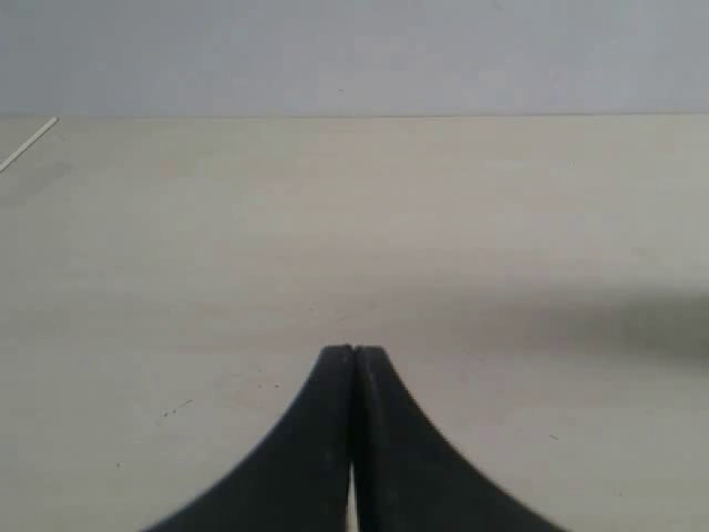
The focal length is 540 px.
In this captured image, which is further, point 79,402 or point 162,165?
point 162,165

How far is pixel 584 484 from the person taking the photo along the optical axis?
0.280 m

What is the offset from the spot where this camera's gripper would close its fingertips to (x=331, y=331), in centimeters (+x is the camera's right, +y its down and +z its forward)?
(-1.6, 3.0, 25.1)

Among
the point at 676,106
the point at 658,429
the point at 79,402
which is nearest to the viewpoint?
the point at 658,429

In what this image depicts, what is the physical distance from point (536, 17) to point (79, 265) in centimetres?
51.8

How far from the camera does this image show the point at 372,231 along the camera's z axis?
0.469m

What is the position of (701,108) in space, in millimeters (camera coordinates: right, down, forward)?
(416, -159, 657)

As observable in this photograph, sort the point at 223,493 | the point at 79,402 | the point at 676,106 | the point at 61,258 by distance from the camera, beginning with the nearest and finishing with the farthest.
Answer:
the point at 223,493
the point at 79,402
the point at 61,258
the point at 676,106

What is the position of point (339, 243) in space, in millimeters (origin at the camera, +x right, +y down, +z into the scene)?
(-11, 2, 454)

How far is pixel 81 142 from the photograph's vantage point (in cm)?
62.0

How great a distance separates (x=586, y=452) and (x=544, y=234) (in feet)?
0.678

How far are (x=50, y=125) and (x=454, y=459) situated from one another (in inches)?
28.15

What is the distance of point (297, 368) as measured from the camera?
1.130ft

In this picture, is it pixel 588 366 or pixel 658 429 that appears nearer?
pixel 658 429

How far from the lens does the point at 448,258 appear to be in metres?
0.435

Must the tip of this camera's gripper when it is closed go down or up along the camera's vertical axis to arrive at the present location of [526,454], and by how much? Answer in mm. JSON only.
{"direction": "down", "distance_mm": 82}

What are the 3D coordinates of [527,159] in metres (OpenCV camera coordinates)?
(0.183, -0.086, 0.572)

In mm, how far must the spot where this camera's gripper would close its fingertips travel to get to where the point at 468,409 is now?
219

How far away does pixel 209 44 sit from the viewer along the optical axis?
2.039ft

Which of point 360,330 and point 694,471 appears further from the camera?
point 360,330

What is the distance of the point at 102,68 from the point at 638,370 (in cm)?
62.4

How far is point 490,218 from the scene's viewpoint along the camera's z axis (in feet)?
1.575

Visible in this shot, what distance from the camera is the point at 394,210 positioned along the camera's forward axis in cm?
49.4

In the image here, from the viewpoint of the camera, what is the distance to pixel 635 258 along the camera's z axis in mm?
431

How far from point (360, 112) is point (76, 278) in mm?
379

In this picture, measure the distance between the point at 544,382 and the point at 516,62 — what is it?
16.50 inches

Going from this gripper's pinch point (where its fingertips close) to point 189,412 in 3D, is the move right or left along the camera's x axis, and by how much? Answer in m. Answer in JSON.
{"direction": "left", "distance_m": 0.096}
